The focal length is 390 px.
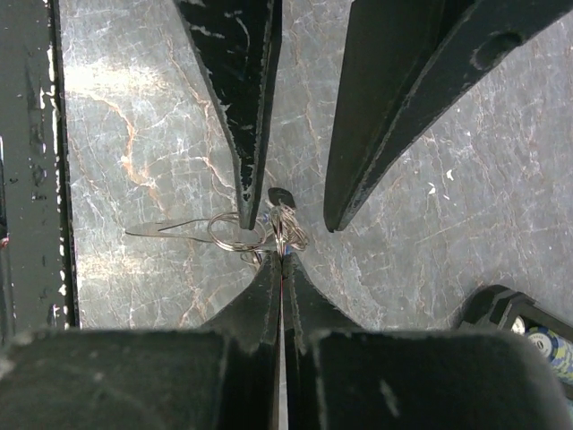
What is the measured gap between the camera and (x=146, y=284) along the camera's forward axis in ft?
1.090

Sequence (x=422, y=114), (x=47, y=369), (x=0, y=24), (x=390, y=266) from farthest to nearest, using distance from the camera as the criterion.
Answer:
(x=390, y=266), (x=0, y=24), (x=422, y=114), (x=47, y=369)

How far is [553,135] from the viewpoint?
1.362 ft

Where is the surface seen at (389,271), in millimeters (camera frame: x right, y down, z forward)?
(103, 56, 384)

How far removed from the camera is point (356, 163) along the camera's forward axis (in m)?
0.112

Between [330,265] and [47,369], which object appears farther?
[330,265]

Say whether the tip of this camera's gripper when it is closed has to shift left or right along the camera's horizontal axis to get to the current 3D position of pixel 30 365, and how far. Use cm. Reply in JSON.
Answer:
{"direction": "left", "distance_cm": 2.0}

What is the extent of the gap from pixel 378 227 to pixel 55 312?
29.4 centimetres

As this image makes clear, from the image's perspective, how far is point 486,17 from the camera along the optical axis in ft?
0.218

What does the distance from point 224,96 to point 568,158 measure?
0.470 metres

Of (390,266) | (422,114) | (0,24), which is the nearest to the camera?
(422,114)

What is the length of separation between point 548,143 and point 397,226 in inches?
7.73

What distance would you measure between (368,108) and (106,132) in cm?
27.2

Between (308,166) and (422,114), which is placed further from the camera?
(308,166)

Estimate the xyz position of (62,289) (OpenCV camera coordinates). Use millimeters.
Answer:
(-185, 62, 317)

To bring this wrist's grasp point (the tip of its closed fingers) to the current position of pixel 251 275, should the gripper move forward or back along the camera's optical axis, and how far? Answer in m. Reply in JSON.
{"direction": "forward", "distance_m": 0.204}

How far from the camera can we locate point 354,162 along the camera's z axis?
0.114 meters

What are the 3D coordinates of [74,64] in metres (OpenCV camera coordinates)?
(-0.168, -0.120, 0.304)

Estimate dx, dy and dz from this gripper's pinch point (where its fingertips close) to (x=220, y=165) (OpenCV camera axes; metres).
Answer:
(-0.056, -0.060, 0.188)

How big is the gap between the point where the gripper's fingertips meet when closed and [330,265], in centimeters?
22.6

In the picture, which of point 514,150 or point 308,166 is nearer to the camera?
point 308,166

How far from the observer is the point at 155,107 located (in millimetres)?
321

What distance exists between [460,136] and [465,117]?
0.019m

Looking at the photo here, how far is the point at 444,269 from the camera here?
399 mm

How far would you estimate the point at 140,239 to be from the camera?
1.075ft

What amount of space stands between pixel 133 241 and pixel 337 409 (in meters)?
0.324

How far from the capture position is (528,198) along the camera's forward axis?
16.33 inches
